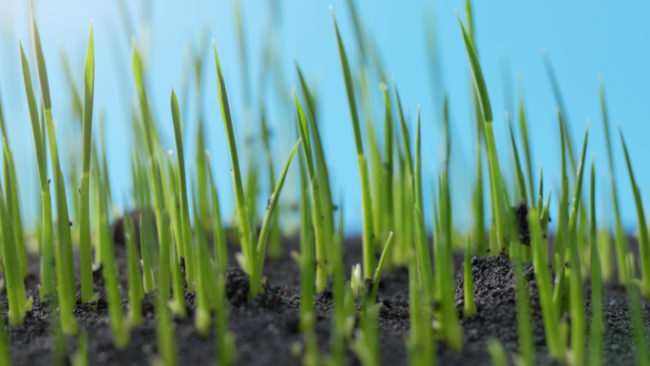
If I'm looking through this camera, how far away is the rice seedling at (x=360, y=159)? about 18.8 cm
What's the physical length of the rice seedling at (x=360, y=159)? about 6.6 cm
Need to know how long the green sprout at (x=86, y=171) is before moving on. about 6.0 cm
